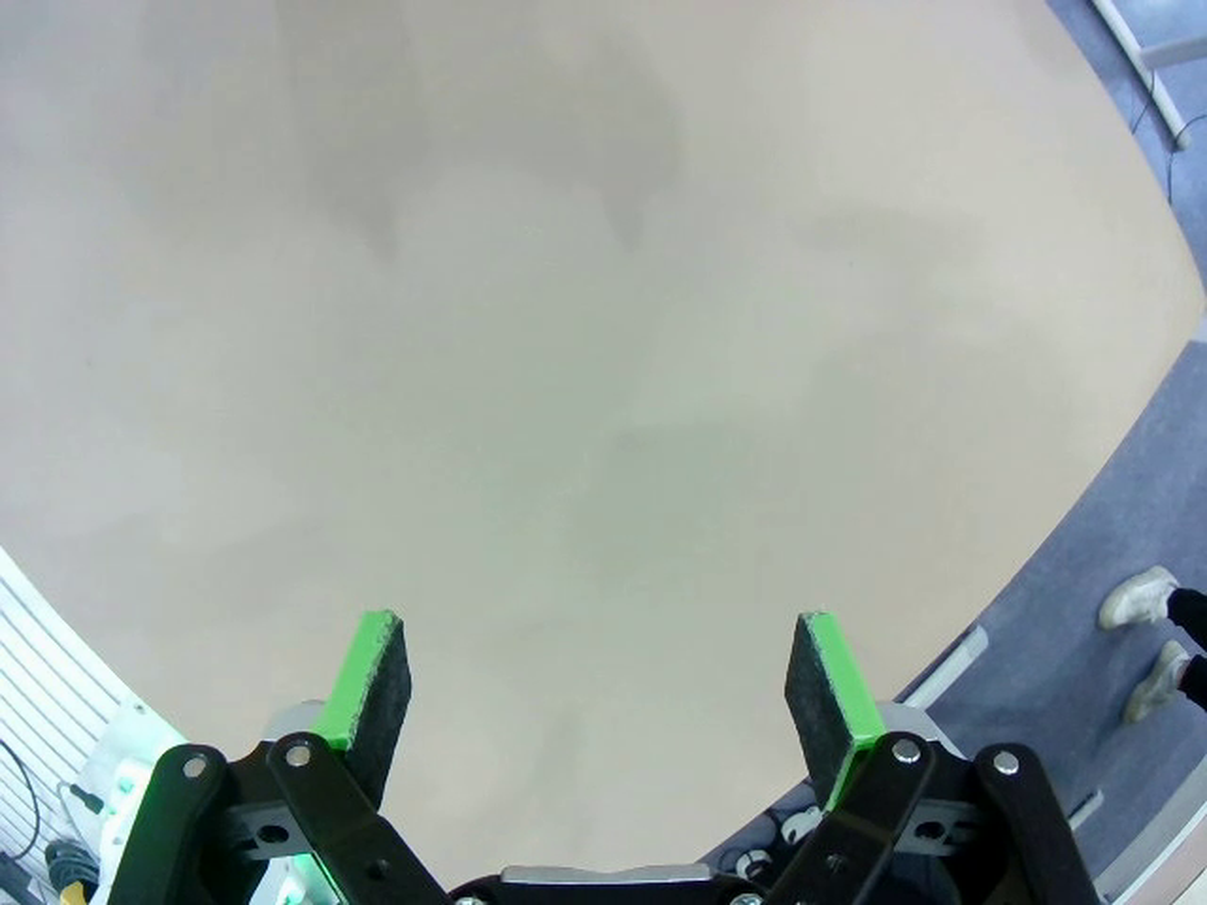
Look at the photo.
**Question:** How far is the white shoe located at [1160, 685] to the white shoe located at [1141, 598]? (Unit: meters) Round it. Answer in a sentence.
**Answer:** They're about 0.39 meters apart.

